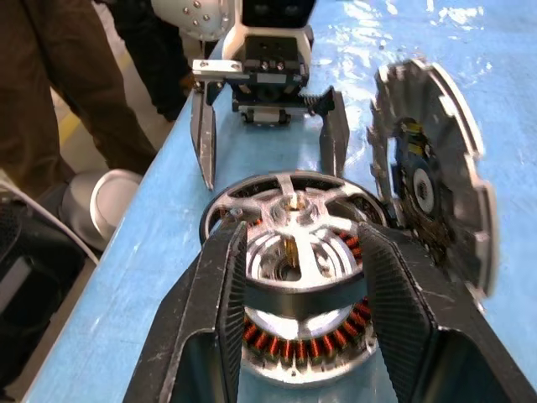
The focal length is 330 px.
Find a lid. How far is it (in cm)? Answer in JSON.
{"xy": [439, 197], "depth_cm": 9.9}
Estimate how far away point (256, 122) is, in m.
0.267
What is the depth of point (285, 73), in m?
0.205
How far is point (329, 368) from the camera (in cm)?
14.6
